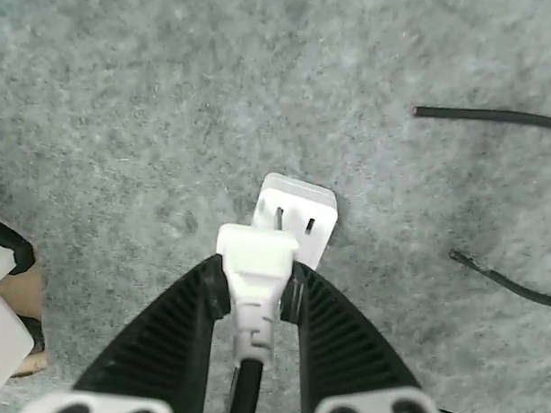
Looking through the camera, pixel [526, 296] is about 185 mm away.
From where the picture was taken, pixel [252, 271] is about 122 mm away.
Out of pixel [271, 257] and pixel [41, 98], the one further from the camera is pixel [41, 98].
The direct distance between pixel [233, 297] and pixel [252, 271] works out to 10 mm.
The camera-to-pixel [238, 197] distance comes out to 172 mm.
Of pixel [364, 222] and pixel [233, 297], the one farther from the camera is pixel [364, 222].
